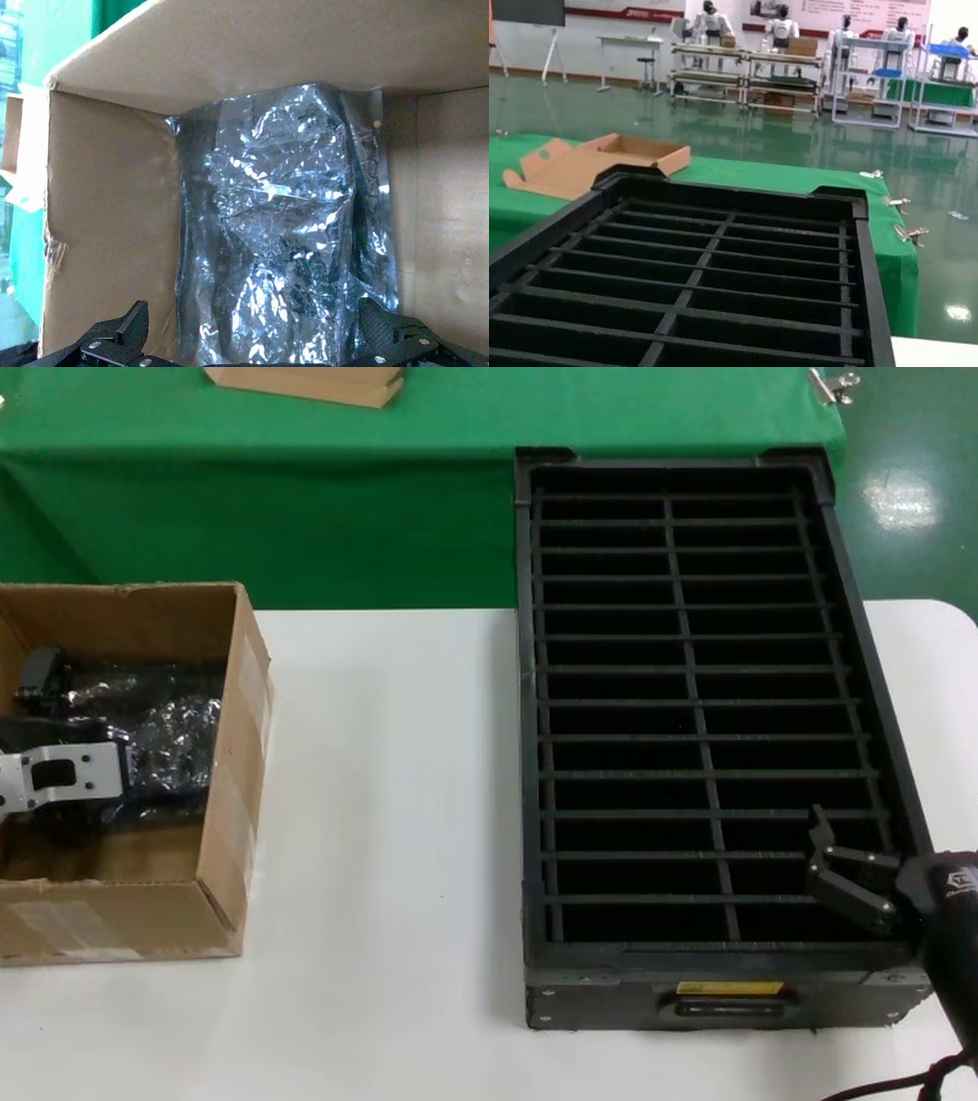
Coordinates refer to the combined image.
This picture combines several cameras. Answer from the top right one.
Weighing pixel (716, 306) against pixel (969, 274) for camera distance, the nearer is pixel (716, 306).
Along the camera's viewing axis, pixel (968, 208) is 3.59 m out.
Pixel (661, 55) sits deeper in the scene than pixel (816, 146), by 2.63 m.
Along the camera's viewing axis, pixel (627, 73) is 7.96 m out.
